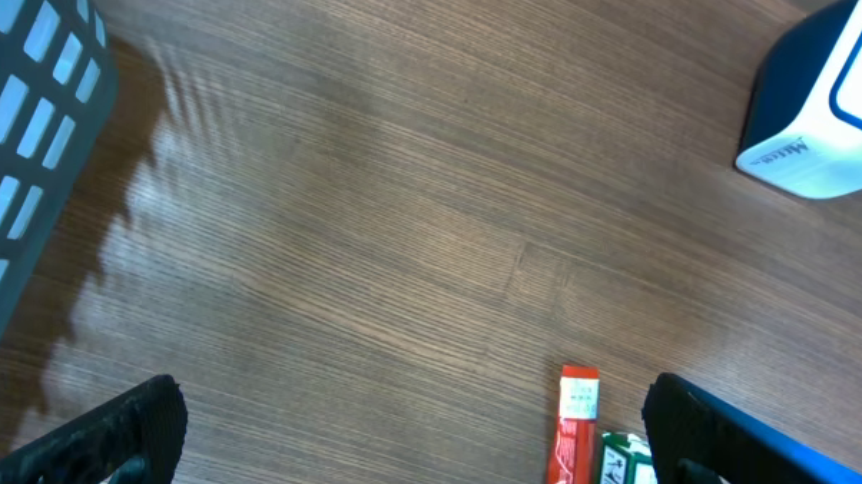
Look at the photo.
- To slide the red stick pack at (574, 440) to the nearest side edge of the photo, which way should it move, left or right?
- right
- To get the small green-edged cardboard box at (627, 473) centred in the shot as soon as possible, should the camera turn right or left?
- right
